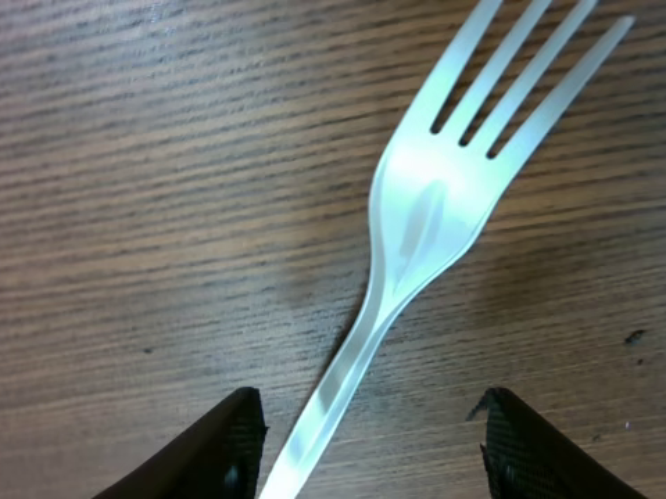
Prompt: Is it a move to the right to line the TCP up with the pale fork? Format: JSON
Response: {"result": true}

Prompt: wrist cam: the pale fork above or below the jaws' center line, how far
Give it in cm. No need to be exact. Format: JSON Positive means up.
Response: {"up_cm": 4}

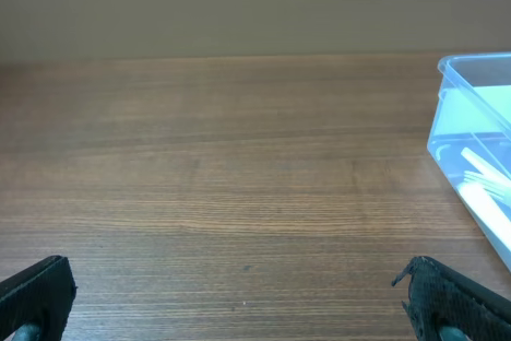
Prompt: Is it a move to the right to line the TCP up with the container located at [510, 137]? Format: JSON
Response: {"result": true}

